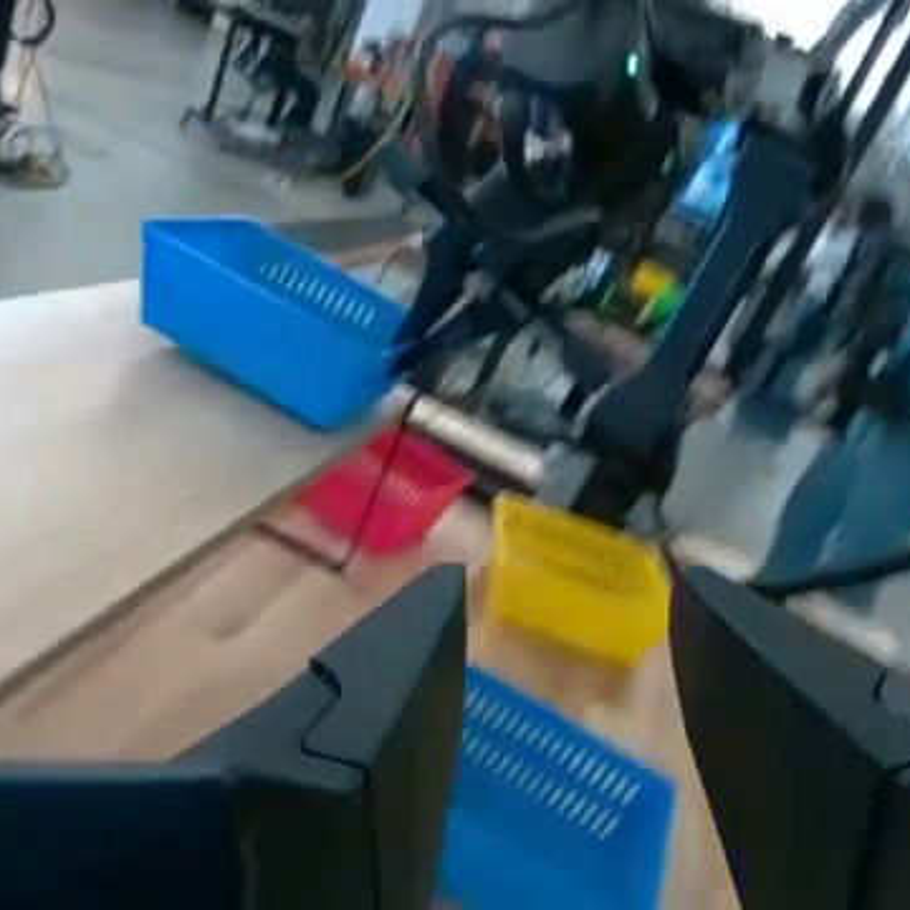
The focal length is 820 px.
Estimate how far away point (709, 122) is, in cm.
41.9
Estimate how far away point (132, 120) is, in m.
3.76
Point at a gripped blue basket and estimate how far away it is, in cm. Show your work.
Location: (254, 304)
Edges: (142, 238), (391, 387)
Size in pixels = sqrt((391 - 142)**2 + (387 - 238)**2) = 290 px
Actual size ~ 15.0 cm
Depth = focal length * actual size / size in pixels = 820 * 15.0 / 290 = 42.4 cm
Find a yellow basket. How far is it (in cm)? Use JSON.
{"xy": [600, 564], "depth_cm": 71.3}
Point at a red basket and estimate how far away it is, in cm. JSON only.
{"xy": [405, 501], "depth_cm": 63.8}
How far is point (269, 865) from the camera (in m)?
0.04
